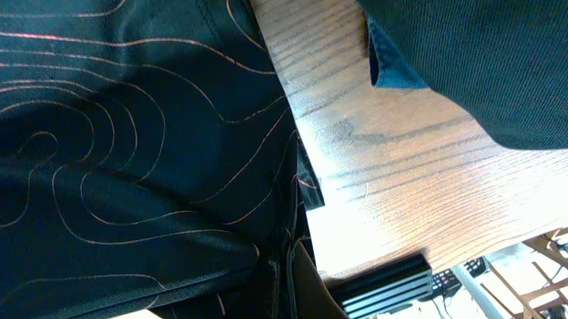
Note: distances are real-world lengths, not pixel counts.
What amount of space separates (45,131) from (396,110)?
22.0cm

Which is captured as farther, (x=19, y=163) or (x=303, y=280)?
(x=19, y=163)

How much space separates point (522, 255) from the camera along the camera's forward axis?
246.0cm

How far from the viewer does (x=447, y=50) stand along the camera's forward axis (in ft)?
0.354

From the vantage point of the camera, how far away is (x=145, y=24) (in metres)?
0.143

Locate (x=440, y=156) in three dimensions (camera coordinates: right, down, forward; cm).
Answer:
(12.9, -0.2, 24.4)

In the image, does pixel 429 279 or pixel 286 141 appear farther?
pixel 429 279

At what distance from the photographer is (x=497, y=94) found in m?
0.121

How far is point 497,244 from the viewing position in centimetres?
35.3

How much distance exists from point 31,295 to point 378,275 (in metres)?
0.308

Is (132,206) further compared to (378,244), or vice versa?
(378,244)

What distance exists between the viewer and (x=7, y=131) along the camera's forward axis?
0.160 meters

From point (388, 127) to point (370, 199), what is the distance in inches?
2.84

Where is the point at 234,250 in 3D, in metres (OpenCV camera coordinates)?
(-0.035, 0.065, 0.211)

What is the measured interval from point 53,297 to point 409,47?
0.878 ft

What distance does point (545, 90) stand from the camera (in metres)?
0.112

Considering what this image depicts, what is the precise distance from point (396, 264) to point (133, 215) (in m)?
0.274

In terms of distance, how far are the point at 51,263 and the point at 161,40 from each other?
0.557 feet

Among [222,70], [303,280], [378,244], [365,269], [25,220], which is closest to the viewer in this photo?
[303,280]

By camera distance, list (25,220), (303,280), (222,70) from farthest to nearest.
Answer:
(25,220) > (222,70) > (303,280)

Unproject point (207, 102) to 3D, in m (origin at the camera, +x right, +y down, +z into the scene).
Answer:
(-0.045, -0.033, 0.170)

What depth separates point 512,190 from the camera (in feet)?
0.961

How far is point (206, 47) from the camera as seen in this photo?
0.506 feet
